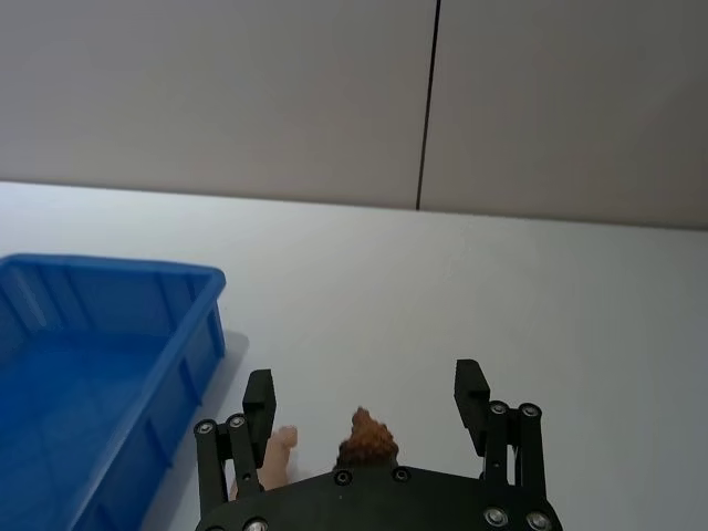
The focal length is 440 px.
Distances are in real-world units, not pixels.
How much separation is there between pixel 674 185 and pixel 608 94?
0.136m

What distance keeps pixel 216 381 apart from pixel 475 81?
0.392m

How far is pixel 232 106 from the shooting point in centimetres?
51.1

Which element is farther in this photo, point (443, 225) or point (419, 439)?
point (443, 225)

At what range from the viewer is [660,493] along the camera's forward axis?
0.874 feet

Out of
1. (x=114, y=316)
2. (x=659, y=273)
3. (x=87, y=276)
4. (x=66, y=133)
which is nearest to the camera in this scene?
(x=87, y=276)

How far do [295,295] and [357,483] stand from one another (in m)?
0.310

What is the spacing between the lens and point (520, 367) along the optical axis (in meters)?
0.348

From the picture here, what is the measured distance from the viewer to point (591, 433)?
11.79 inches

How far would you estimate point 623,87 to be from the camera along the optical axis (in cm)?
44.0

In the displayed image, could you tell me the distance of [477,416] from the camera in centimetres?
15.3

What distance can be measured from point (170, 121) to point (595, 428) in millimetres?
538

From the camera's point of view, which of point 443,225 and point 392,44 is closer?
point 392,44

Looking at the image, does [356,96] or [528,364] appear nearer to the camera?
[528,364]

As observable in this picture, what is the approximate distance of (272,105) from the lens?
0.505 m

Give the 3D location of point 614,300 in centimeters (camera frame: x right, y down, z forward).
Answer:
(25.1, 3.3, 41.5)

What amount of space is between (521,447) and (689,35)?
463 mm

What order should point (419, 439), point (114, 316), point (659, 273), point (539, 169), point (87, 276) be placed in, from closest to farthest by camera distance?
point (419, 439) → point (87, 276) → point (114, 316) → point (659, 273) → point (539, 169)

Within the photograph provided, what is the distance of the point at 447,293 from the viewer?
16.54 inches

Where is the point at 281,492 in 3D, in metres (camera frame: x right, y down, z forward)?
(-0.018, 0.057, 0.109)

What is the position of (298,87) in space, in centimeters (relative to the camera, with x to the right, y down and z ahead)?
(-6.2, -20.1, 49.0)

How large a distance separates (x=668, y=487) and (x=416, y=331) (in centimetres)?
19.6

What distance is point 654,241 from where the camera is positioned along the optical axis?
497 mm
